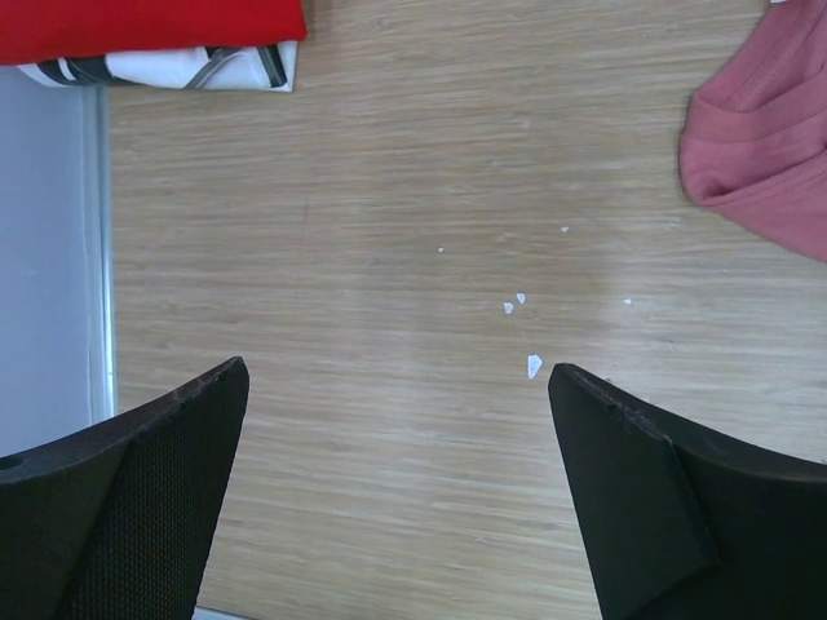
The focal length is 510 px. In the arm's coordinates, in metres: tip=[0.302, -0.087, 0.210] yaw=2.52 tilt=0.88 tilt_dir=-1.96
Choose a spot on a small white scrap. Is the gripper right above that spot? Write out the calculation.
Small white scrap: at (535, 362)
Where the gripper would land: (486, 331)
Gap right in the picture ≈ 0.032 m
Gap up in the picture ≈ -0.020 m
Picture right, in the arm's axes = (cos(yaw), sin(yaw)) = (cos(2.52), sin(2.52)) = (-0.813, 0.582)
Picture up, in the arm's axes = (-sin(yaw), cos(yaw)) = (-0.582, -0.813)
Move = gap right · picture right + gap up · picture up = 0.032 · (-0.813, 0.582) + (-0.020) · (-0.582, -0.813) = (-0.014, 0.035) m
New position = tip + move = (0.302, -0.087) + (-0.014, 0.035) = (0.288, -0.052) m
Distance to move = √((-0.014)² + 0.035²) = 0.038 m
Lined up (within 0.02 m)? 0.038 ≥ 0.02, so no
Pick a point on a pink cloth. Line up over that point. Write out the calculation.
Pink cloth: at (753, 142)
Where the gripper would land: (486, 331)
Gap right in the picture ≈ 0.152 m
Gap up in the picture ≈ 0.109 m
Picture right, in the arm's axes = (cos(yaw), sin(yaw)) = (cos(2.52), sin(2.52)) = (-0.813, 0.582)
Picture up, in the arm's axes = (-sin(yaw), cos(yaw)) = (-0.582, -0.813)
Move = gap right · picture right + gap up · picture up = 0.152 · (-0.813, 0.582) + 0.109 · (-0.582, -0.813) = (-0.187, 0.000) m
New position = tip + move = (0.302, -0.087) + (-0.187, 0.000) = (0.115, -0.087) m
Distance to move = √((-0.187)² + 0.000²) = 0.187 m
Lined up before the move (within 0.02 m)? 0.187 ≥ 0.02, so no
